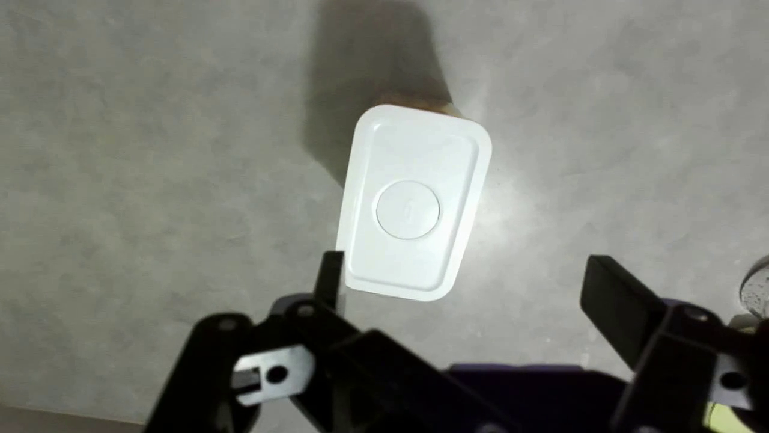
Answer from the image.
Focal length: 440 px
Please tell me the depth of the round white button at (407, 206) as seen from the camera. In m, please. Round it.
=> 0.35 meters.
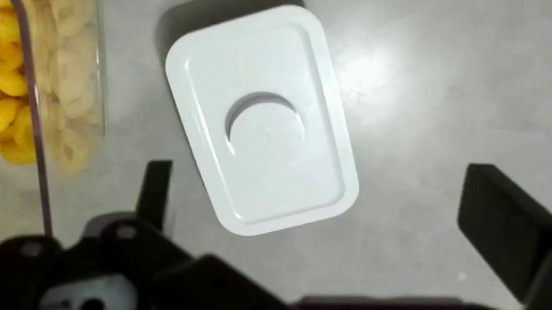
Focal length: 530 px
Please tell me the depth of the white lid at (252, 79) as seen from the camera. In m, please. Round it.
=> 0.38 meters.
